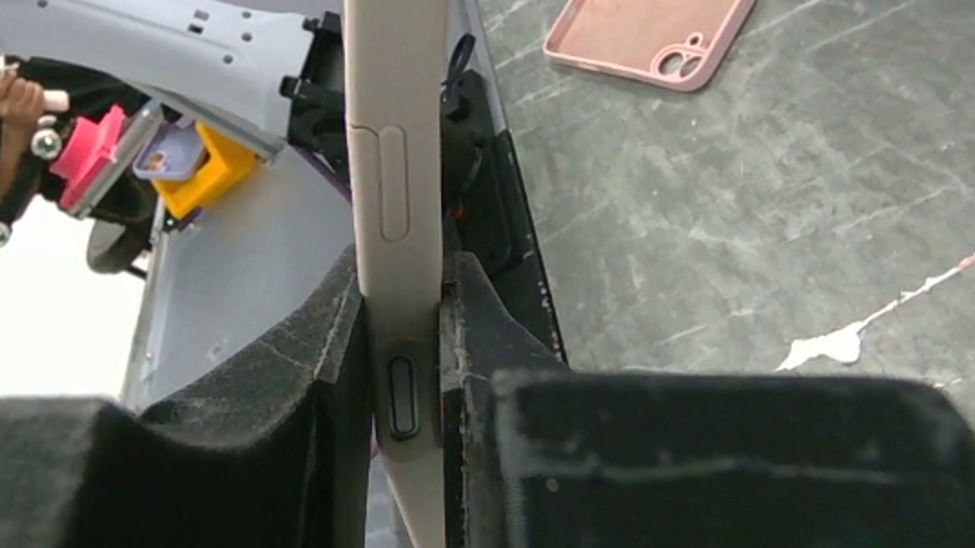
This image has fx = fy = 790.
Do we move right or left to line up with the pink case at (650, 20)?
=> That's right.
